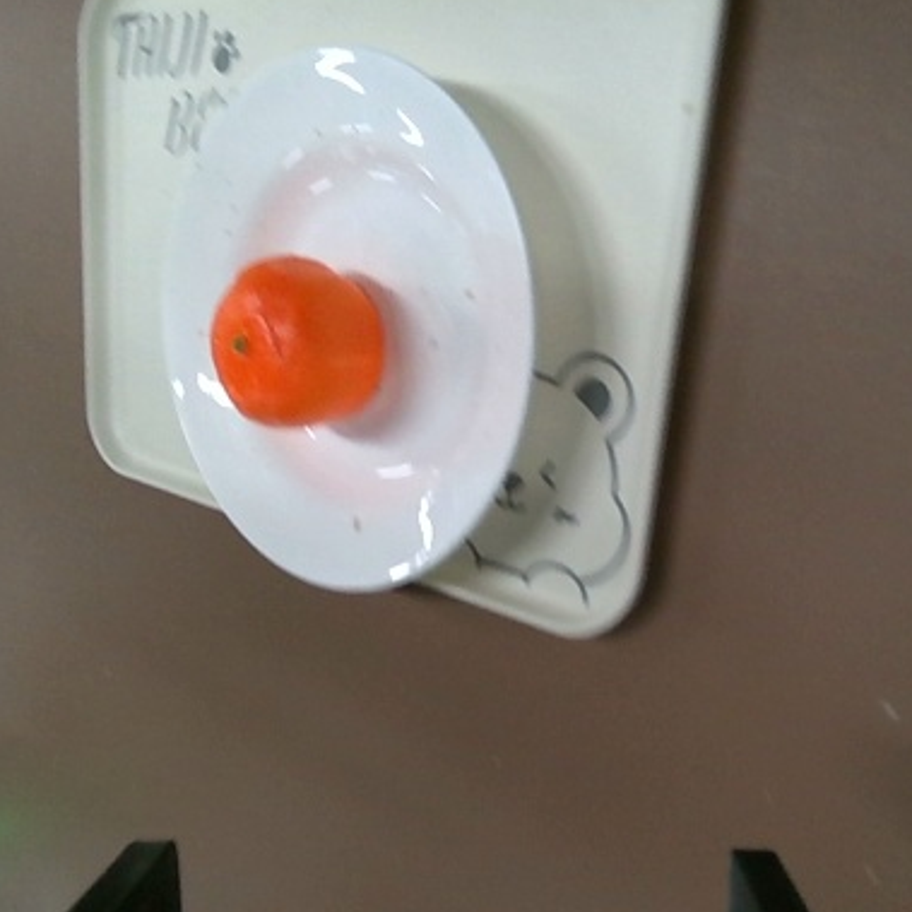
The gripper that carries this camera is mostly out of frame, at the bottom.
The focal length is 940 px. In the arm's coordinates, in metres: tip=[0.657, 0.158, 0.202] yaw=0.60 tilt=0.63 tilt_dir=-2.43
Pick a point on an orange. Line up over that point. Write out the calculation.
Orange: pixel (294, 328)
Where the gripper would land: (826, 611)
Offset right in the picture ≈ -0.207 m
Offset up in the picture ≈ 0.103 m
Picture right, in the arm's axes = (cos(yaw), sin(yaw)) = (cos(0.60), sin(0.60)) = (0.825, 0.565)
Picture up, in the arm's axes = (-sin(yaw), cos(yaw)) = (-0.565, 0.825)
Move = offset right × picture right + offset up × picture up = -0.207 × (0.825, 0.565) + 0.103 × (-0.565, 0.825) = (-0.229, -0.032) m
Goal = tip + move = (0.657, 0.158) + (-0.229, -0.032) = (0.428, 0.126) m
Length of the move = √((-0.229)² + (-0.032)²) = 0.231 m
Lined up before the move (within 0.02 m)? 0.231 ≥ 0.02, so no
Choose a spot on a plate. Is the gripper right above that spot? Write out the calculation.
Plate: pixel (342, 160)
Where the gripper would land: (826, 611)
Offset right in the picture ≈ -0.217 m
Offset up in the picture ≈ 0.177 m
Picture right, in the arm's axes = (cos(yaw), sin(yaw)) = (cos(0.60), sin(0.60)) = (0.825, 0.565)
Picture up, in the arm's axes = (-sin(yaw), cos(yaw)) = (-0.565, 0.825)
Move = offset right × picture right + offset up × picture up = -0.217 × (0.825, 0.565) + 0.177 × (-0.565, 0.825) = (-0.279, 0.023) m
Goal = tip + move = (0.657, 0.158) + (-0.279, 0.023) = (0.378, 0.181) m
Length of the move = √((-0.279)² + 0.023²) = 0.280 m
Lined up (within 0.02 m)? 0.280 ≥ 0.02, so no
